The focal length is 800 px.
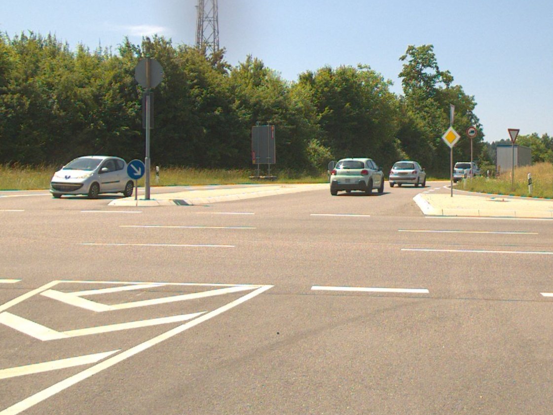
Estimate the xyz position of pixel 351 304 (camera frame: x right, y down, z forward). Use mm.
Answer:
(847, 1042, 8968)

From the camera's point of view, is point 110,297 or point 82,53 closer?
point 110,297

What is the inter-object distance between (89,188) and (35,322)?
21.0 metres

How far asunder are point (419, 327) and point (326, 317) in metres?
1.03

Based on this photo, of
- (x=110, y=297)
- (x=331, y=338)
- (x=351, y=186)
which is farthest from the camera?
(x=351, y=186)

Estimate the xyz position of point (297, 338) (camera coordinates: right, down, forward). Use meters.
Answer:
(0.20, 1.15, 7.40)

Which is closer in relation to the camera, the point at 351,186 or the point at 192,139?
the point at 351,186

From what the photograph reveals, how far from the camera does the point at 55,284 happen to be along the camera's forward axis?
10447 millimetres

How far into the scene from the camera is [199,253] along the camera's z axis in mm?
13558

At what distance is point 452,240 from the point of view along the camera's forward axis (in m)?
15.7

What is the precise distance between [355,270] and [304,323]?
3802 millimetres

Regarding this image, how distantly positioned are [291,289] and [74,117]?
4763 cm

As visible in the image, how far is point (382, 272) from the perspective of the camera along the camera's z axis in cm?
1139

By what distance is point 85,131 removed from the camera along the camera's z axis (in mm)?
54945

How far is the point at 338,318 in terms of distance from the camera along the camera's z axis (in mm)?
8191

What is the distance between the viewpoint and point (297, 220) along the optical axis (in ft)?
65.1

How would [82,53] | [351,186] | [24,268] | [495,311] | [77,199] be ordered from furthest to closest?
[82,53], [351,186], [77,199], [24,268], [495,311]

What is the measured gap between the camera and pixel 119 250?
14.0m

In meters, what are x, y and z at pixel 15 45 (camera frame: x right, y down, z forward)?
(-19.81, -11.77, 62.43)

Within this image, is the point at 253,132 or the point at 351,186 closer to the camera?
the point at 351,186

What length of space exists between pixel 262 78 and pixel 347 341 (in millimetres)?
67950

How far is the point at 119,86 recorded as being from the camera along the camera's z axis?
188ft

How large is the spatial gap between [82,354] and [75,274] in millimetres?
4646
